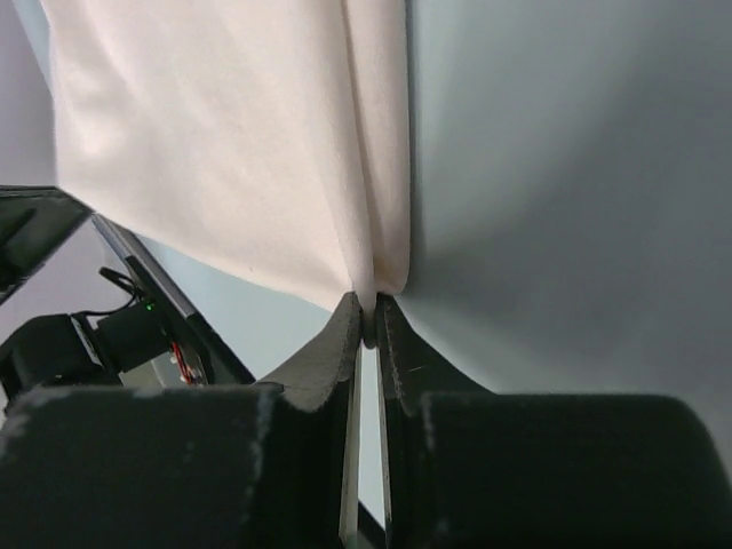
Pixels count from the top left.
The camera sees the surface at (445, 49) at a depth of 10.6 cm.
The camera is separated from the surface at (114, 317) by 49.0 cm.
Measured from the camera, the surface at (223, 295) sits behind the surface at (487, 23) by 22.2 cm.
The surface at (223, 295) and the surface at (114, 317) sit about 25.3 cm from each other.
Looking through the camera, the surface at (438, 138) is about 11.7 cm away.
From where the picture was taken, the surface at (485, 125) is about 10.5 cm away.
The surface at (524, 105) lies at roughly 9.7 cm from the camera.
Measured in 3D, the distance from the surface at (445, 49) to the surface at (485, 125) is 2.1 cm.
